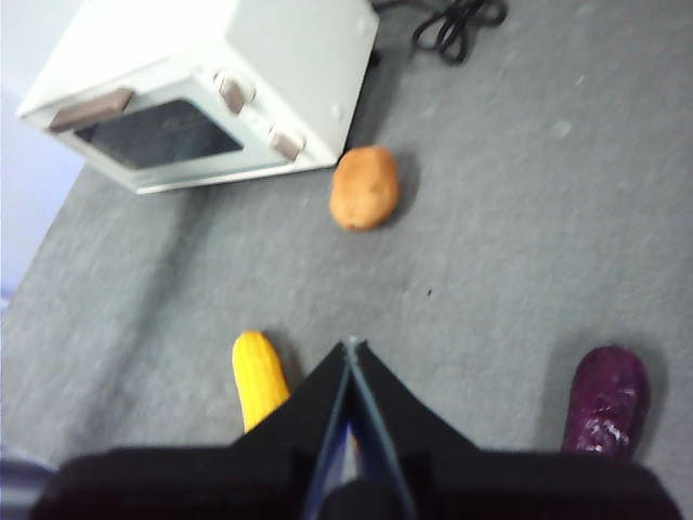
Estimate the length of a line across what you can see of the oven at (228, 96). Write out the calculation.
Actual span ≈ 38.9 cm
Edge pixels: (25, 96), (357, 96)
Span in the image = 357 − 25 = 332 px
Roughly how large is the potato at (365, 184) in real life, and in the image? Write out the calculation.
Actual span ≈ 8.2 cm
Edge pixels: (361, 229), (370, 145)
Span in the image = √((370 − 361)² + (229 − 145)²) = 84 px
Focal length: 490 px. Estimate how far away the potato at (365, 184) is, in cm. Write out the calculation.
Depth = focal length × actual span ÷ span in the image = 490 × 8.2 ÷ 84 = 47.8 cm
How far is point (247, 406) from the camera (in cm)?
41.9
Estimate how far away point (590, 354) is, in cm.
30.3
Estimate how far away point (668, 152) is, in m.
0.37
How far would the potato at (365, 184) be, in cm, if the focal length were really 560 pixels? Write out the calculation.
Depth = focal length × actual span ÷ span in the image = 560 × 8.2 ÷ 84 = 54.7 cm
